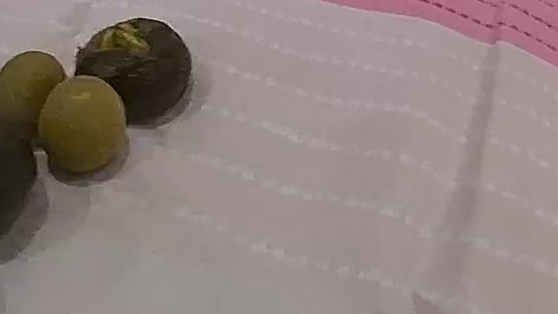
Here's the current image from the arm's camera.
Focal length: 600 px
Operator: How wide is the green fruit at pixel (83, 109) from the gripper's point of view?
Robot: 2.3 centimeters.
